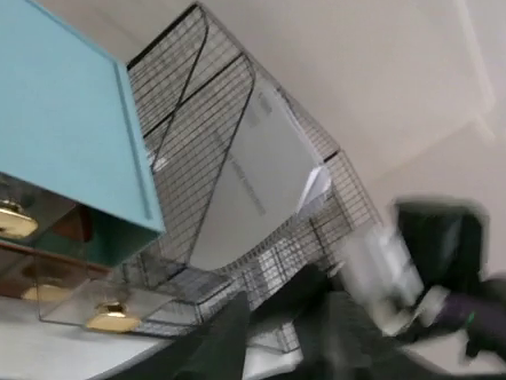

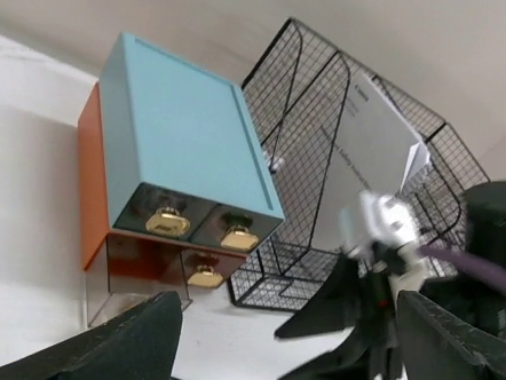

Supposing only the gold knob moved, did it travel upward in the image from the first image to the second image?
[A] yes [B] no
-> [A]
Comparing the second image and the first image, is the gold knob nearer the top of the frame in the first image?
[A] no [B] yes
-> [A]
